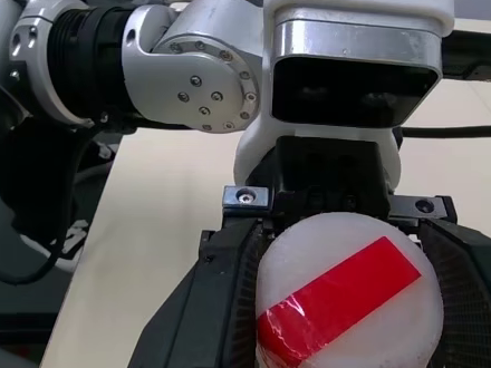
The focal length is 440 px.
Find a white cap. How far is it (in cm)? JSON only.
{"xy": [347, 313], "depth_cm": 8.0}
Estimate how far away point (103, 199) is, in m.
0.34
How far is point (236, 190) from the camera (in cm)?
13.4
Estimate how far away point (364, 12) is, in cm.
10.2
